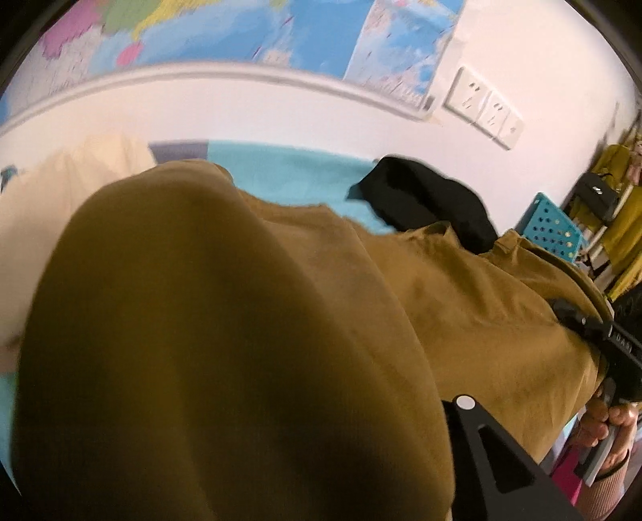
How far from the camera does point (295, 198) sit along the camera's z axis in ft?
1.041

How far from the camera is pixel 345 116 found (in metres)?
0.274

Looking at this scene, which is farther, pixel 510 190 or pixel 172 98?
pixel 510 190

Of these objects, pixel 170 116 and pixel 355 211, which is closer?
pixel 170 116

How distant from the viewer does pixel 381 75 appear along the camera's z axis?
0.233 meters

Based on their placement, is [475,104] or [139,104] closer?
[139,104]

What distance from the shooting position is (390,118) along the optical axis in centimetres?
29.0

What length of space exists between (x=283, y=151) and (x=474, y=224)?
12.00 inches

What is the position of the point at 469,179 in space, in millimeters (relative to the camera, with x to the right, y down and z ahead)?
(317, -202, 425)

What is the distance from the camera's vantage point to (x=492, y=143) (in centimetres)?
35.6

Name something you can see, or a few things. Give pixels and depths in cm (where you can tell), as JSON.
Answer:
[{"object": "turquoise sheet", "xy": [289, 172], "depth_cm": 30.1}, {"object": "black garment", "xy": [425, 200], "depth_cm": 31.2}, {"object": "cream cloth", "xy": [60, 192]}, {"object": "turquoise perforated crate", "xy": [554, 229]}, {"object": "large mustard-brown garment", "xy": [462, 301]}]

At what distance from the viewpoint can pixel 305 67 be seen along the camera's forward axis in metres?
0.209

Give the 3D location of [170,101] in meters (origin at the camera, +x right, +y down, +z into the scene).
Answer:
(-0.169, -0.196, 0.189)

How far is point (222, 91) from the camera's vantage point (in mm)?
205

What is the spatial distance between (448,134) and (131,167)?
18.39 inches

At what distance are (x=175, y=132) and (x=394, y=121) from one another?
292mm

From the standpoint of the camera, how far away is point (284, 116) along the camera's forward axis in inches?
10.04

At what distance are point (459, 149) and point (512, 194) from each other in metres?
0.316
